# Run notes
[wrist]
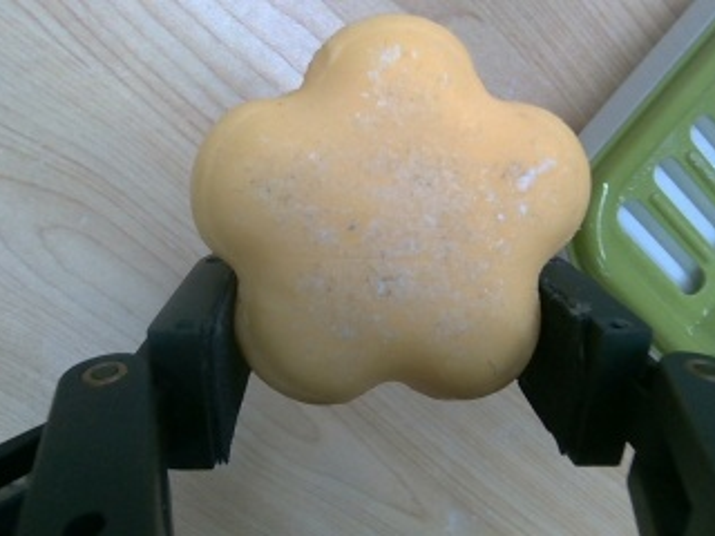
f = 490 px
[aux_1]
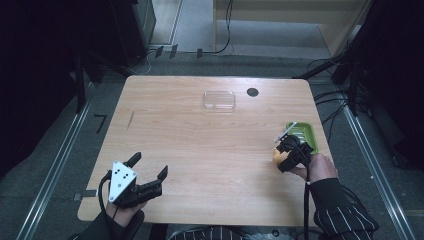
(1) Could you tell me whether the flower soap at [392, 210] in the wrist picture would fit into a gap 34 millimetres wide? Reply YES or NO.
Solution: NO.
